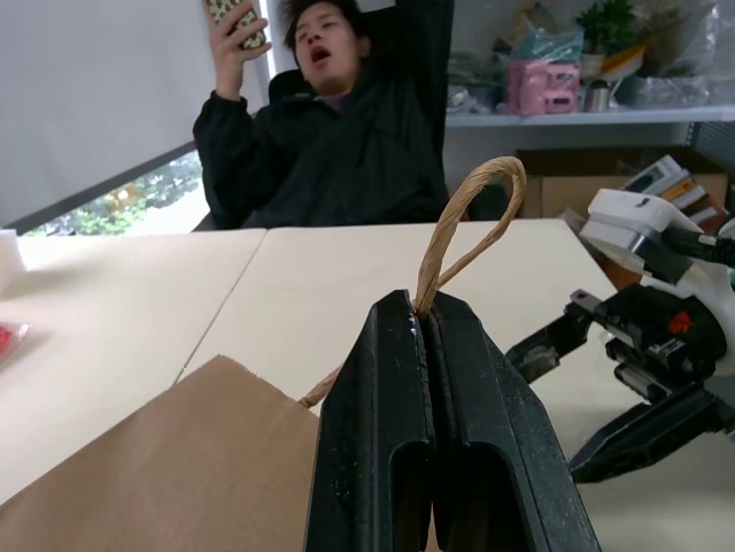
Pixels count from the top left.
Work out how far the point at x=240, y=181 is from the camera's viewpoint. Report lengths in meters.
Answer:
around 0.948 meters
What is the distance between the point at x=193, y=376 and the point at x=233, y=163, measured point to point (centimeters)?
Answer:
around 83.4 centimeters
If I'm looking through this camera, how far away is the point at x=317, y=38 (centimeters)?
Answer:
around 89.3 centimeters
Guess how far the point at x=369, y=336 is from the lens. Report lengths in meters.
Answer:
around 0.078 meters
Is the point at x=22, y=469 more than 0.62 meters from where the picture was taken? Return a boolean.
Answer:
false
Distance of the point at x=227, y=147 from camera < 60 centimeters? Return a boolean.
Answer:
false
